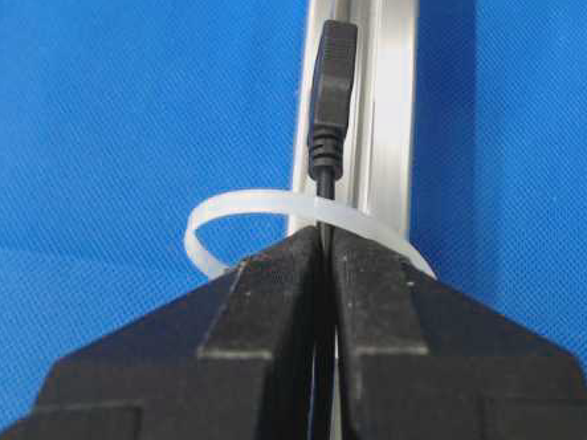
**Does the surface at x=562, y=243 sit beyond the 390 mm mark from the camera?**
no

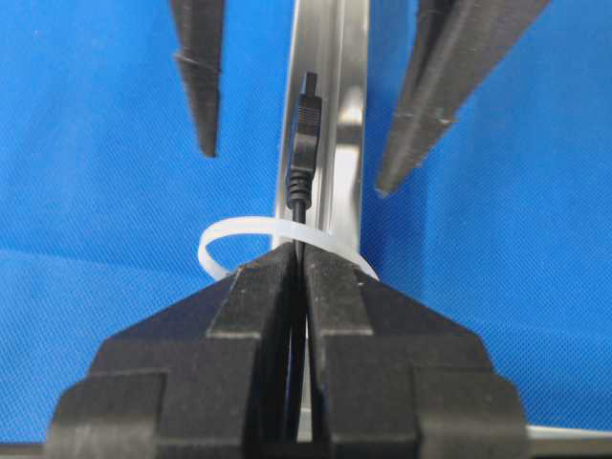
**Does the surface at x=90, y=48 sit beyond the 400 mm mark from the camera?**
no

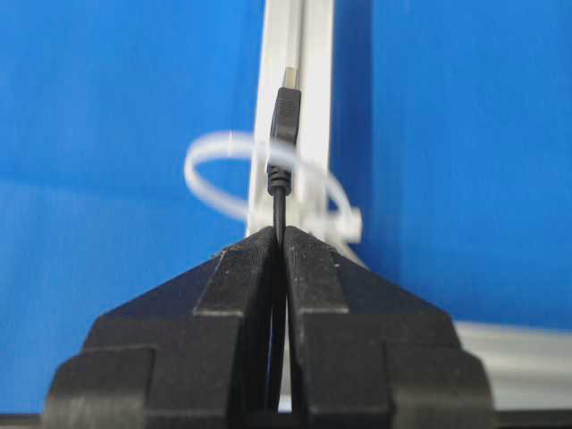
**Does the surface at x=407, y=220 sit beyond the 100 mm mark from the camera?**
yes

